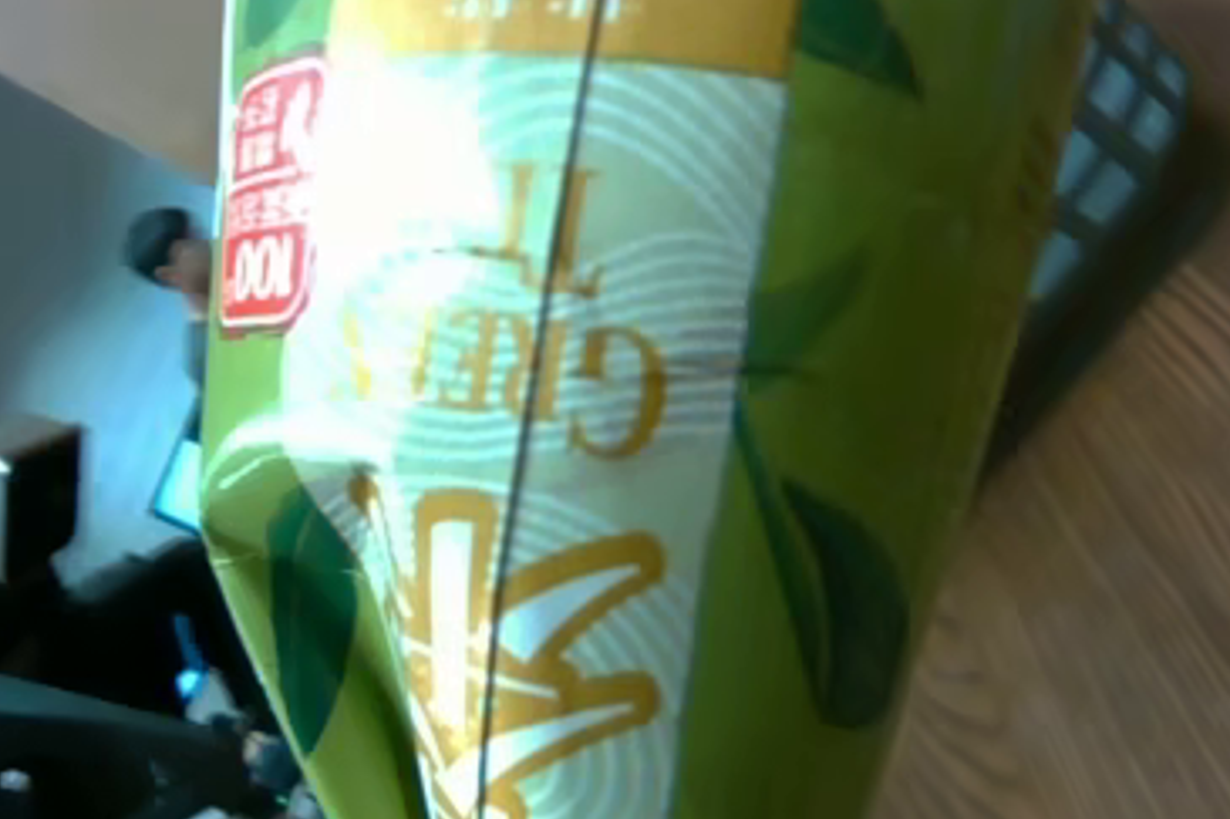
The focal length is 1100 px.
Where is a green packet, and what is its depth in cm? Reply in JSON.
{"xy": [635, 203], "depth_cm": 6.1}
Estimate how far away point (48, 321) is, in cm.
368.7
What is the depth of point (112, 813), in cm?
30.5
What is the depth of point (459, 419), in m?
0.064
